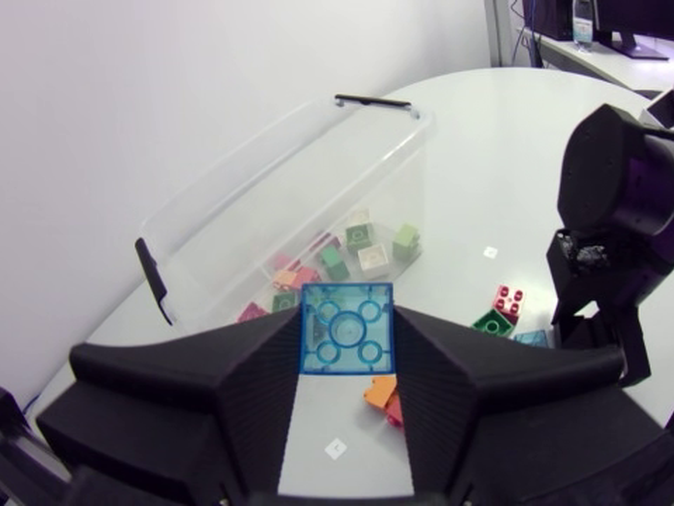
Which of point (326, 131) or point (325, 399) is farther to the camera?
point (326, 131)

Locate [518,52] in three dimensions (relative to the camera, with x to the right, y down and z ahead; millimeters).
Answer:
(822, -890, 1053)

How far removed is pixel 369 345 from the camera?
0.10 meters

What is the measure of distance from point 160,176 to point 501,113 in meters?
0.68

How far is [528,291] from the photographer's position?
0.31m

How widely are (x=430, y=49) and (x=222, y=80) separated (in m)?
0.69

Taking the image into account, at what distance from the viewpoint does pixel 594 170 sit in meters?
0.12

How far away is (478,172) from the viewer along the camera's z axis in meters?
0.46

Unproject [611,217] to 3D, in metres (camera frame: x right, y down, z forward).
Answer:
(0.140, -0.015, 0.117)

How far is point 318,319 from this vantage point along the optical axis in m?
0.10

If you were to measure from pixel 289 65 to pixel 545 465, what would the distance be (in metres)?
0.69

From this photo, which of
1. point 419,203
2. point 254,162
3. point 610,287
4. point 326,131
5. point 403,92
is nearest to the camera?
point 610,287

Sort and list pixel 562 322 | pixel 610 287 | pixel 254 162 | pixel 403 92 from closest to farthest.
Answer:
1. pixel 610 287
2. pixel 562 322
3. pixel 254 162
4. pixel 403 92

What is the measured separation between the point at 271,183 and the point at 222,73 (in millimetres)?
293

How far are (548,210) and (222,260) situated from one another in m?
0.43

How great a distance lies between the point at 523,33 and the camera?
936 millimetres

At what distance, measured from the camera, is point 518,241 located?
0.35m

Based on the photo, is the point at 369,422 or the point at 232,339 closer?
the point at 232,339

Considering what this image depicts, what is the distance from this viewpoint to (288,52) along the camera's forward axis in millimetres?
551

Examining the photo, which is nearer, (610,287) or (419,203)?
(610,287)

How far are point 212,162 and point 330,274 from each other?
1.325 ft

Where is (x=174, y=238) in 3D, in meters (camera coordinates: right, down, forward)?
(-0.177, -0.014, 0.315)

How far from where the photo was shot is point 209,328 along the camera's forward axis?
0.19 m
